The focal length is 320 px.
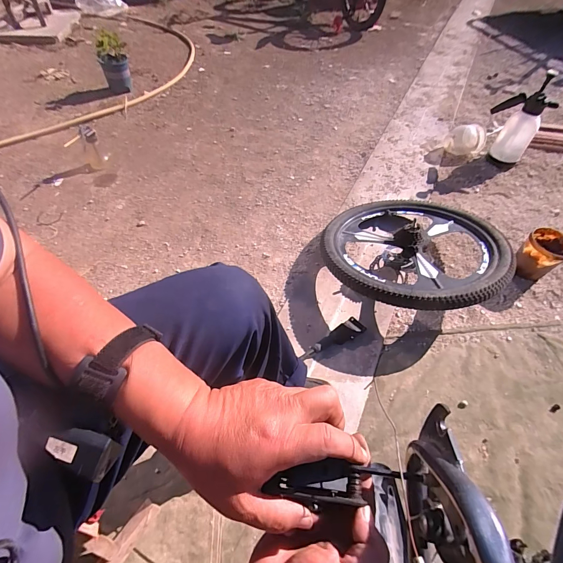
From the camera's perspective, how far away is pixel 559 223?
1.126m

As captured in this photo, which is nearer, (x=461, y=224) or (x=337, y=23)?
(x=461, y=224)

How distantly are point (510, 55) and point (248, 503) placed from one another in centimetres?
236.1

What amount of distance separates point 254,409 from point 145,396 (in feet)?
0.278

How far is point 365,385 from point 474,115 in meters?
1.383

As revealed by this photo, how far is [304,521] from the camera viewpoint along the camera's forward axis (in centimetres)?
24.3

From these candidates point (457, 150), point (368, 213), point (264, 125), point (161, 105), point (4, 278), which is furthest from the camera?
point (161, 105)

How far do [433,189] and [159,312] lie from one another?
1.177m

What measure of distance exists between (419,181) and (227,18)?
1.904m

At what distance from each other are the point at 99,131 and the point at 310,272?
125.6cm

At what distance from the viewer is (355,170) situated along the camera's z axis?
1.278 meters

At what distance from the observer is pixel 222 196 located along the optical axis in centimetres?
123.1

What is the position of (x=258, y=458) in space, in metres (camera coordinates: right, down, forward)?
(-0.016, 0.126, 0.226)

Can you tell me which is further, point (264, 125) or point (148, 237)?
point (264, 125)

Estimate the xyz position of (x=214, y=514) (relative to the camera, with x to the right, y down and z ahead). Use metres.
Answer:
(-0.133, 0.462, 0.633)

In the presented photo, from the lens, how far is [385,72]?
1.636 m

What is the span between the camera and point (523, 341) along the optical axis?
0.864 metres

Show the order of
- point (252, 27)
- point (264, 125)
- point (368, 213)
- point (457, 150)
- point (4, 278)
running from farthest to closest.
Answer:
point (252, 27) → point (264, 125) → point (457, 150) → point (368, 213) → point (4, 278)

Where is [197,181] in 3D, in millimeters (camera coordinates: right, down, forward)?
(-336, -399, 1280)

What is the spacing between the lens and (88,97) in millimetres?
1673

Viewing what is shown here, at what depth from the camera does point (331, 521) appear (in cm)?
27.5

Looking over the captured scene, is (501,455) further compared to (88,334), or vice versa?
(501,455)

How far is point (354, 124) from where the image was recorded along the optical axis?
1451mm
